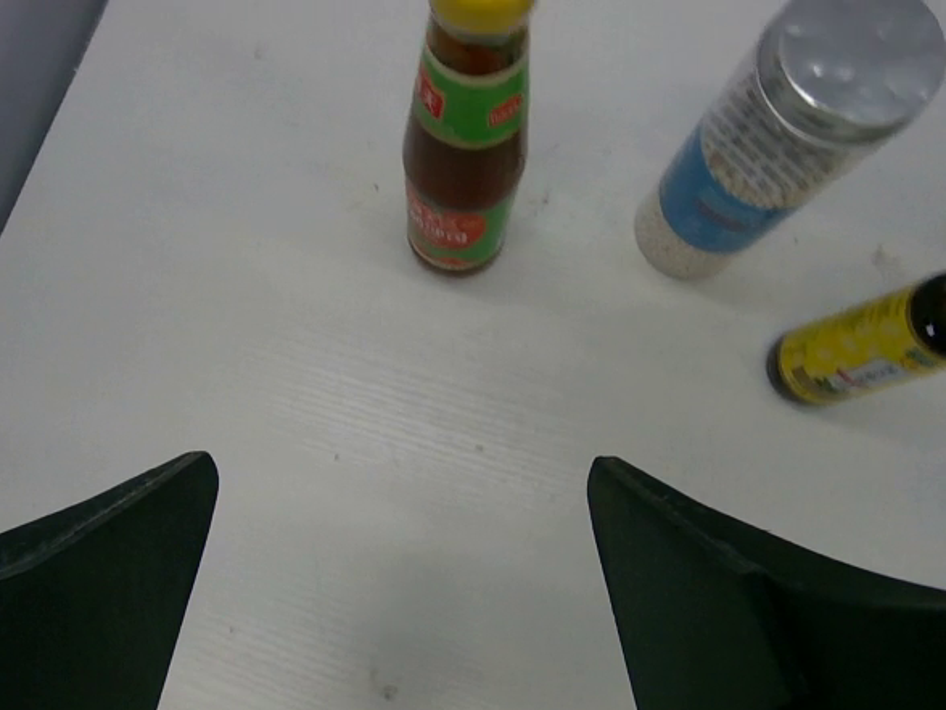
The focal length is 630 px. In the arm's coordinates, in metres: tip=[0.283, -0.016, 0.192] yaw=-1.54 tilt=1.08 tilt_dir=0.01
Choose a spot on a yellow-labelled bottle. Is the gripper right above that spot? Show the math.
Yellow-labelled bottle: at (887, 342)
Spot straight below the gripper: (404, 497)
Error right in the image ≈ 0.194 m
Error up in the image ≈ 0.058 m
Image right, in the arm's axes = (cos(yaw), sin(yaw)) = (cos(-1.54), sin(-1.54)) = (0.031, -1.000)
Image up, in the arm's axes = (-sin(yaw), cos(yaw)) = (1.000, 0.031)
Move = error right × image right + error up × image up = 0.194 × (0.031, -1.000) + 0.058 × (1.000, 0.031) = (0.064, -0.192) m
Target = tip + move = (0.283, -0.016) + (0.064, -0.192) = (0.347, -0.208) m
Length of the move = √(0.064² + (-0.192)²) = 0.202 m
Lined up (within 0.02 m)? 0.202 ≥ 0.02, so no
